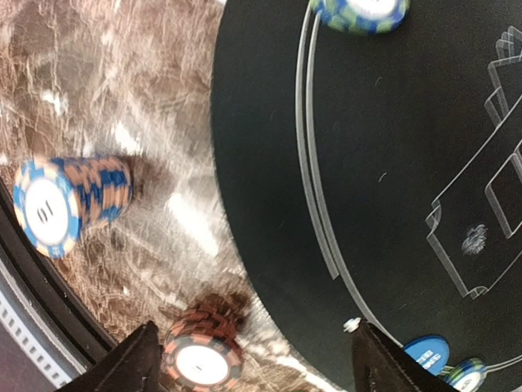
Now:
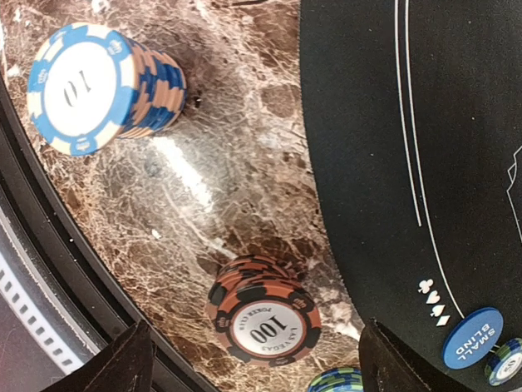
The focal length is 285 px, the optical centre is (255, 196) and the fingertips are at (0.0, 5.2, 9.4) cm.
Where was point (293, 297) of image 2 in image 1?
[212, 344]
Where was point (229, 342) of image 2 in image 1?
[177, 374]
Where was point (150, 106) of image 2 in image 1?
[100, 210]
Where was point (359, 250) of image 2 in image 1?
[284, 298]
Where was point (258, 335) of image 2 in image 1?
[196, 370]
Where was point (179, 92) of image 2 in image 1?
[124, 190]
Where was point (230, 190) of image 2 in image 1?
[174, 260]
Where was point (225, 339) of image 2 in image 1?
[174, 372]
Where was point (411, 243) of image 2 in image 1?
[330, 292]
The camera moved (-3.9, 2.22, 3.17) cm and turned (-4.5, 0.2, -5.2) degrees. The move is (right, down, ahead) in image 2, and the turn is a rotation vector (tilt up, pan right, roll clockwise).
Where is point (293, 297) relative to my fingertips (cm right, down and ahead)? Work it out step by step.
In image 1: (212, 344)
Lens distortion: too large to triangulate
Estimated depth ≈ 9.2 cm
Right of the camera = (x − centre x) × depth ÷ focal length = (293 − 255) × 9.2 ÷ 285 = 1.2 cm
Down from the camera = (y − centre y) × depth ÷ focal length = (297 − 196) × 9.2 ÷ 285 = 3.3 cm
Offset = (right, down, depth) − fingertips = (1.2, 3.3, 9.2) − (0.0, 5.2, 9.4) = (1.2, -1.9, -0.2) cm
If I closed now, would that point be between the fingertips? maybe
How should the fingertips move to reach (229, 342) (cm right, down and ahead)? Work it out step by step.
In image 1: (177, 374)
Lens distortion: too large to triangulate
Estimated depth ≈ 9.9 cm
Right of the camera ≈ -1.0 cm
Down from the camera ≈ 5.6 cm
Offset = (right, down, depth) − fingertips = (-1.0, 5.6, 9.9) − (0.0, 5.2, 9.4) = (-1.0, 0.4, 0.5) cm
If I closed now, would that point be between the fingertips? yes
